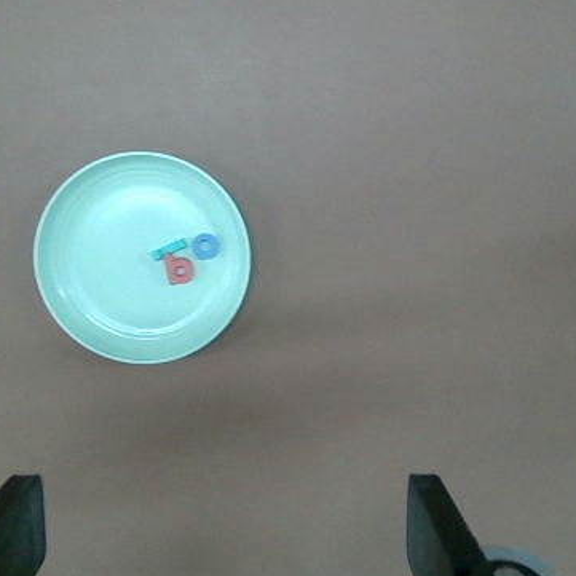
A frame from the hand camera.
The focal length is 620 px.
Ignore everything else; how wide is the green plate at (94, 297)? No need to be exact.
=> 198 mm
